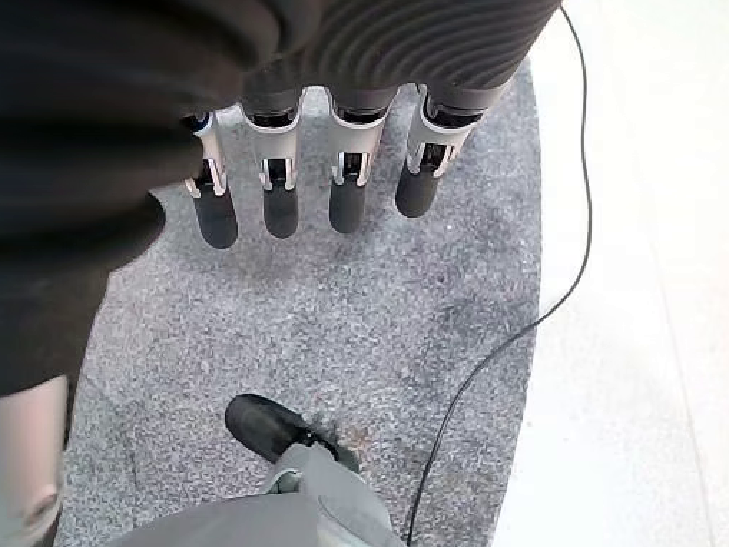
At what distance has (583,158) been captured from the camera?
2.802ft

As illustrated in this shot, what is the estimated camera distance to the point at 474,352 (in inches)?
26.53

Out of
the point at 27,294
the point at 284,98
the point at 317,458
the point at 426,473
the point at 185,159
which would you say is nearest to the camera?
the point at 27,294

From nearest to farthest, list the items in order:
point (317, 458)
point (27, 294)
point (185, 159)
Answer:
point (27, 294) → point (185, 159) → point (317, 458)

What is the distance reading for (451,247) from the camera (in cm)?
73.2

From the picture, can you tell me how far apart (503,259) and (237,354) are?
43.3cm

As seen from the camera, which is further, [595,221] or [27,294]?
[595,221]

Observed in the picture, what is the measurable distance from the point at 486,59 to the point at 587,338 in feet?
2.300

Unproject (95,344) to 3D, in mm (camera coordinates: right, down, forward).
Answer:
(-375, 98, 584)

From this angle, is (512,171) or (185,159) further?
(512,171)

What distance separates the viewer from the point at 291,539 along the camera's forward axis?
6.92 inches

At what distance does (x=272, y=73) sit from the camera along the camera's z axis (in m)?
0.099

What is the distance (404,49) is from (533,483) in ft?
2.167

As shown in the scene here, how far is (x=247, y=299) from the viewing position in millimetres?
645

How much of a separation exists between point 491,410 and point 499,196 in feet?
1.134

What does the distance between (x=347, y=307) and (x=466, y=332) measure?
0.587 feet

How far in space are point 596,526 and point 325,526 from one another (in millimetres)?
528

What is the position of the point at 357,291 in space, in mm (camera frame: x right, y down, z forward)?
(-11, 28, 678)

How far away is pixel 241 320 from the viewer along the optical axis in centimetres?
63.2

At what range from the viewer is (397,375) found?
640 millimetres

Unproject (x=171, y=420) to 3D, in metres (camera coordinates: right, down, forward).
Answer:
(-0.259, 0.198, 0.565)

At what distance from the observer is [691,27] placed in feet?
3.408
